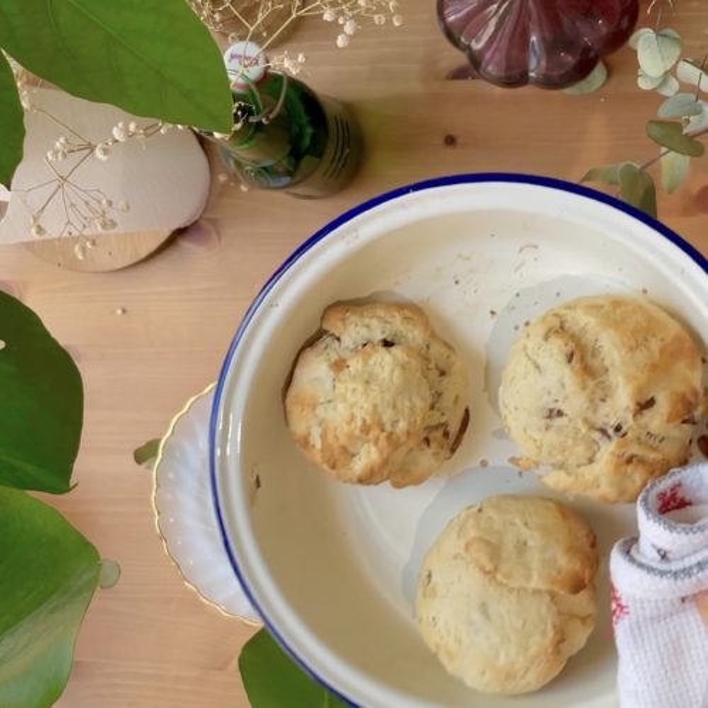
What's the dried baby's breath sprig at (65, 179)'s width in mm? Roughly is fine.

Approximately 104 mm

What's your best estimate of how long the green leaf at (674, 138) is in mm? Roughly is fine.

Approximately 32 mm

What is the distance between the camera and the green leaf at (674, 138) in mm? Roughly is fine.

Approximately 759 mm

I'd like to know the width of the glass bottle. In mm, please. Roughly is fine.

Approximately 66 mm

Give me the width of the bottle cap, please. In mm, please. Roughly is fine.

Approximately 25 mm

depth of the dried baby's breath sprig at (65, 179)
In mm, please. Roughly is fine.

Approximately 839 mm

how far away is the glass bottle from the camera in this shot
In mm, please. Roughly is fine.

Approximately 826 mm

